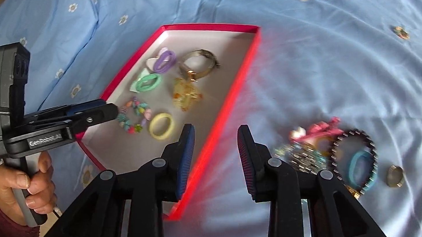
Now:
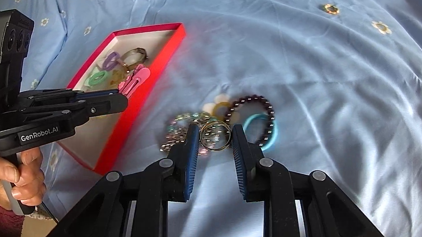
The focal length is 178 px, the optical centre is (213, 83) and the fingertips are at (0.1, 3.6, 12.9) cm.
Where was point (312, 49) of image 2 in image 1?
[399, 81]
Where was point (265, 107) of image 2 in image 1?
[367, 143]
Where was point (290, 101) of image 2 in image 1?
[386, 138]
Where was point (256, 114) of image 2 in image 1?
[360, 151]
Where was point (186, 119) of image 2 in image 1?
[286, 152]
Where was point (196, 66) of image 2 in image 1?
[288, 86]
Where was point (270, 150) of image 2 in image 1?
[370, 190]
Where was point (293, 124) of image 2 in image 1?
[392, 164]
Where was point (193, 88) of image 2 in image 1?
[289, 114]
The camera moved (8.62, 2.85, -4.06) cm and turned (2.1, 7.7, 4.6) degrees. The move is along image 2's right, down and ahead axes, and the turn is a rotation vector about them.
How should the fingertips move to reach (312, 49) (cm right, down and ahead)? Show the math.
Match in image 1: (399, 81)
Lens distortion: too large to triangulate
Estimated depth: about 20.3 cm
Right of the camera: about 12.9 cm
Down from the camera: about -4.4 cm
Offset = (right, down, depth) - fingertips = (12.9, -4.4, 20.3) - (0.1, 3.6, 12.9) = (12.8, -8.0, 7.4) cm
Between the fingers? no
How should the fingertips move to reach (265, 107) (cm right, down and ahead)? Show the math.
Match in image 1: (367, 143)
Lens distortion: too large to triangulate
Estimated depth: about 17.4 cm
Right of the camera: about 5.3 cm
Down from the camera: about 2.4 cm
Offset = (right, down, depth) - fingertips = (5.3, 2.4, 17.4) - (0.1, 3.6, 12.9) = (5.2, -1.2, 4.5) cm
Between the fingers? no
